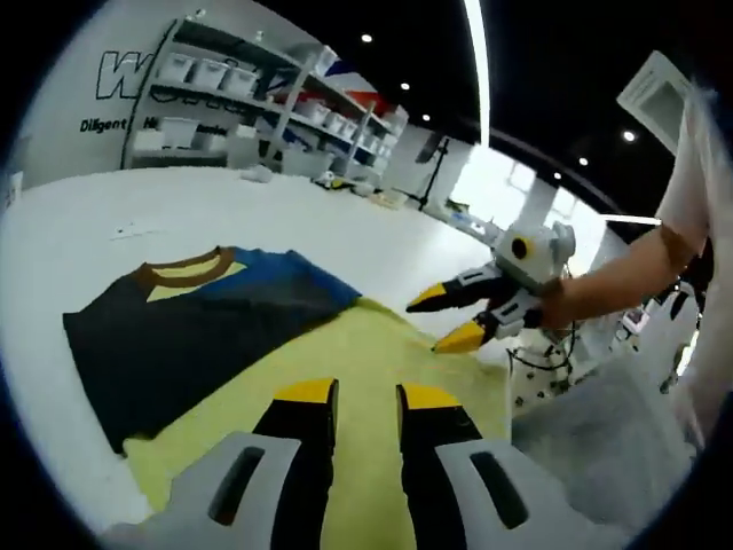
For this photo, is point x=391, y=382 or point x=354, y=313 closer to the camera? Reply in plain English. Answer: Checking point x=391, y=382 against point x=354, y=313, the one with less depth is point x=391, y=382.
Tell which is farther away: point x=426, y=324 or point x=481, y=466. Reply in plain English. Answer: Of point x=426, y=324 and point x=481, y=466, the one sitting further away is point x=426, y=324.
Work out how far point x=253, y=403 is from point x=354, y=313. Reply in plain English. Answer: The distance from point x=253, y=403 to point x=354, y=313 is 7.0 inches.
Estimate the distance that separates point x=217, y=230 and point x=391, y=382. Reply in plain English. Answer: The direct distance between point x=217, y=230 and point x=391, y=382 works out to 14.4 inches.
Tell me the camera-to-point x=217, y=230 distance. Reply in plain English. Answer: In camera coordinates, point x=217, y=230 has a depth of 14.1 inches.
